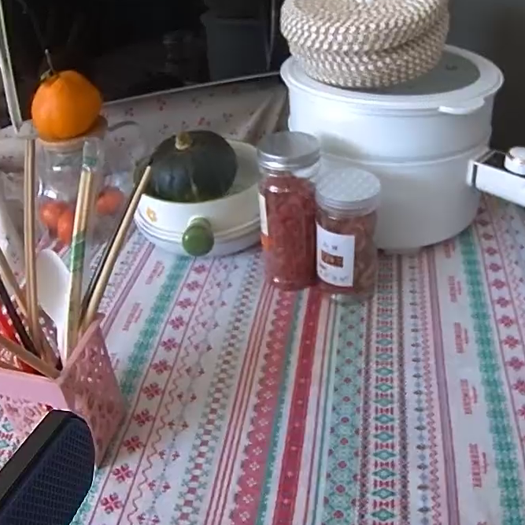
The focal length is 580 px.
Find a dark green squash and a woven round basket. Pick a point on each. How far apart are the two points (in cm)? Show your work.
Dark green squash: at (193, 166), depth: about 59.4 cm
Woven round basket: at (366, 24), depth: about 49.1 cm
Difference across the image: about 21.2 cm
Depth difference = 59.4 - 49.1 = 10.3 cm
Total distance = sqrt(difference across the image^2 + depth difference^2) = sqrt(21.2^2 + 10.3^2) = 23.6 cm
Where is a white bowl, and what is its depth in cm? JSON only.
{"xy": [205, 221], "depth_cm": 57.0}
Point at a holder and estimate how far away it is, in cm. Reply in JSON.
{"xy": [59, 386], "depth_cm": 33.4}
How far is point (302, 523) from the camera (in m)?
0.360
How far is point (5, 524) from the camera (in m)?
0.070
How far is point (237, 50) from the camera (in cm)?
73.7
